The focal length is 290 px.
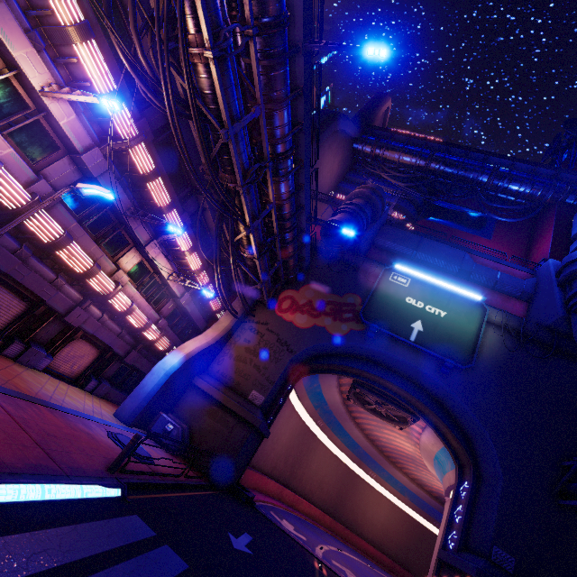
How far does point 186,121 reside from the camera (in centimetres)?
1405

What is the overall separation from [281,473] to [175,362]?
21.6m

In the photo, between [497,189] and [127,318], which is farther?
[497,189]

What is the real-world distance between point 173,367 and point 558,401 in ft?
74.7

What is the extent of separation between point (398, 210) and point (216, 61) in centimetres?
3779

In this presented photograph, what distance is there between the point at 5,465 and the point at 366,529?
4996 cm

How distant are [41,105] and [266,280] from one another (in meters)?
13.3

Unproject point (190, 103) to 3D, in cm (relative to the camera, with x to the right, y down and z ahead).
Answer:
(-326, -617, 960)

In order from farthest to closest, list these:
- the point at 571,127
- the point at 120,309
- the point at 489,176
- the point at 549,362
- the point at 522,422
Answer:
the point at 571,127 > the point at 489,176 > the point at 549,362 > the point at 522,422 > the point at 120,309

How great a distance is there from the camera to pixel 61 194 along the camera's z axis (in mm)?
9875

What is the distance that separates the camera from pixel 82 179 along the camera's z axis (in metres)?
11.7

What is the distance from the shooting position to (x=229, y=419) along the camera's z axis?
57.1 feet

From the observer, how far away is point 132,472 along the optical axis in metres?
8.82

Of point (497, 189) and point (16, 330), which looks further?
point (497, 189)

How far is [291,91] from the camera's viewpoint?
13211 mm

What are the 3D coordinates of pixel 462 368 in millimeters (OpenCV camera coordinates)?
(10885, 5004, 18094)

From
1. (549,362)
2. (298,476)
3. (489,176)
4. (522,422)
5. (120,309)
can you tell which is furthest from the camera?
(489,176)

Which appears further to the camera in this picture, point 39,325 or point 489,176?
point 489,176

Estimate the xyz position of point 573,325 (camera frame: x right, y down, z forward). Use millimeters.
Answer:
(17061, 2183, 17250)

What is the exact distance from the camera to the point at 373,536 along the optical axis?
41156 millimetres

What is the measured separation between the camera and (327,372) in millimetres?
23812

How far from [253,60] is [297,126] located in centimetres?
368

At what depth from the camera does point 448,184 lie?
42.2 metres
